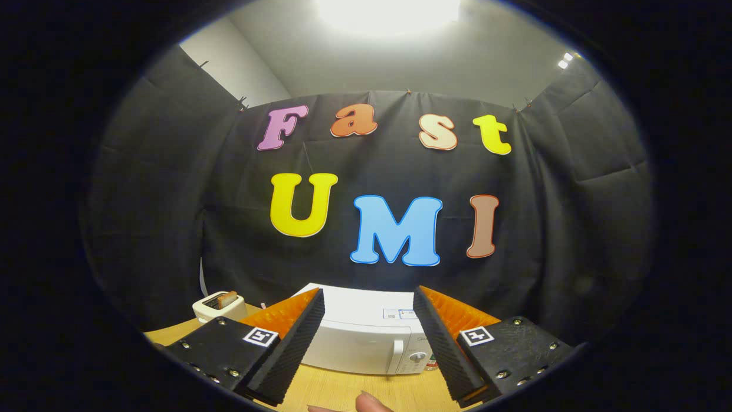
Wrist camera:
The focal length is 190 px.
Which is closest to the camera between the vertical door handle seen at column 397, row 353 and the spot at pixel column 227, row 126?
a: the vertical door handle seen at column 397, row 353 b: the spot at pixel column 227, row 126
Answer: a
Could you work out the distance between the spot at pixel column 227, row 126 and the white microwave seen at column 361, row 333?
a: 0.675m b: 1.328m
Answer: b
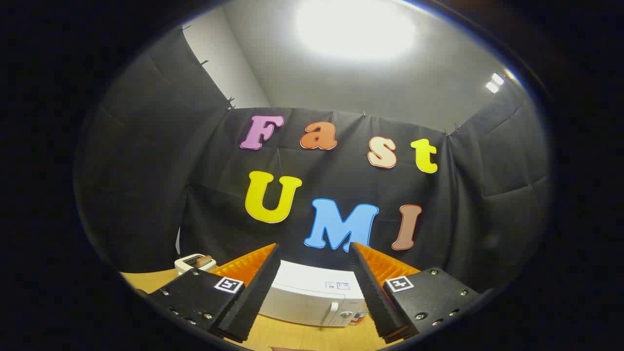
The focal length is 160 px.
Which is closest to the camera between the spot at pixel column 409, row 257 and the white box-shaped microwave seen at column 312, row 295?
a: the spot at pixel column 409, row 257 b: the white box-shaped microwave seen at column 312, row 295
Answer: b
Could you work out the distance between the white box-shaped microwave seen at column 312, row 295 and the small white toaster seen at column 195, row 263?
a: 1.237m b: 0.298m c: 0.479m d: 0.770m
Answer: c
